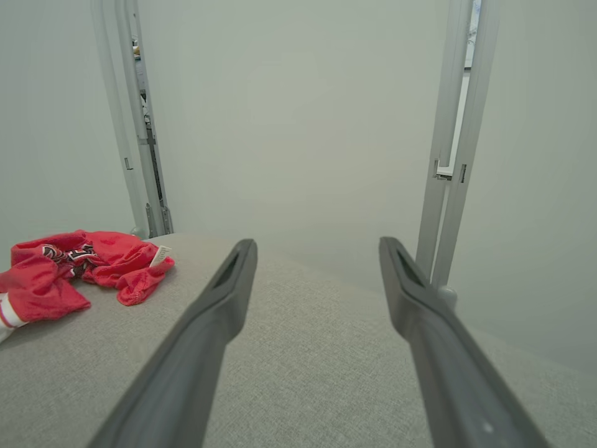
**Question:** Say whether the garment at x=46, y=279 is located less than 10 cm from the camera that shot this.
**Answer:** no

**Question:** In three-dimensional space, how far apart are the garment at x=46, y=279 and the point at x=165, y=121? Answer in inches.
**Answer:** 35.7 in

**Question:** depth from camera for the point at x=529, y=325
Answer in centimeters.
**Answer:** 57.5 cm

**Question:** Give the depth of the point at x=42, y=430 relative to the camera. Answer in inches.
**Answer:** 9.3 in

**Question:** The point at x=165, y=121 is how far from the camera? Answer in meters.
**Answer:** 1.123 m

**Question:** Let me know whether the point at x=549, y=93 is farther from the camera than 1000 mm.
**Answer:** no

